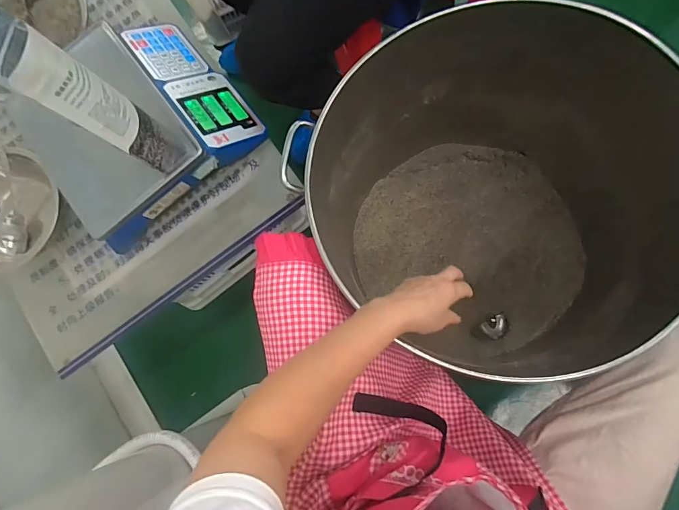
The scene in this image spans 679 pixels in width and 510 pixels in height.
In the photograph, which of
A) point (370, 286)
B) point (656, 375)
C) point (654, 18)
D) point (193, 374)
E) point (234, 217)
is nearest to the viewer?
point (656, 375)

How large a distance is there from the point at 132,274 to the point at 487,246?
29.05 inches

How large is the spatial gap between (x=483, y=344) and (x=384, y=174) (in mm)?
445

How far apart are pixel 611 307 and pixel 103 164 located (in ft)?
2.765

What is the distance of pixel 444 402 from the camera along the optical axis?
57.6cm

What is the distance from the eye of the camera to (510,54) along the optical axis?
70.3 centimetres

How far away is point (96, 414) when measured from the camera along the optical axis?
39.61 inches

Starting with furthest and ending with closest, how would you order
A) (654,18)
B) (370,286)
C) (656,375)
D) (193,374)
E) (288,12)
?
1. (654,18)
2. (193,374)
3. (370,286)
4. (288,12)
5. (656,375)

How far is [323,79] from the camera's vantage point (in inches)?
25.84

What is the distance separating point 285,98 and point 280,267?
0.313 metres

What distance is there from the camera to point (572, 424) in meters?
0.484

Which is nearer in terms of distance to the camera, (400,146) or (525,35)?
(525,35)

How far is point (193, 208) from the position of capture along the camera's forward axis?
735mm

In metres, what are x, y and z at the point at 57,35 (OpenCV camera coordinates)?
(-0.489, -0.381, 0.742)

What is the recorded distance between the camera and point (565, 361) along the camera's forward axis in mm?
500

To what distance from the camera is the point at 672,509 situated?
0.658 m

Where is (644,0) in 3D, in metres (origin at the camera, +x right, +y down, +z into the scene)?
(0.946, -0.785, 1.171)

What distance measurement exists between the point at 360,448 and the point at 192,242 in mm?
474

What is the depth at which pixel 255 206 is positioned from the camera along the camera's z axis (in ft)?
2.414

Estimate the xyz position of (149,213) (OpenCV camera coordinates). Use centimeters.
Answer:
(-31.1, -6.7, 67.2)

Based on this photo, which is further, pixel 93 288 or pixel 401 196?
pixel 401 196

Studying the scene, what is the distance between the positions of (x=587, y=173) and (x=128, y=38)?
881 millimetres

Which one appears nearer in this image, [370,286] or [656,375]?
[656,375]
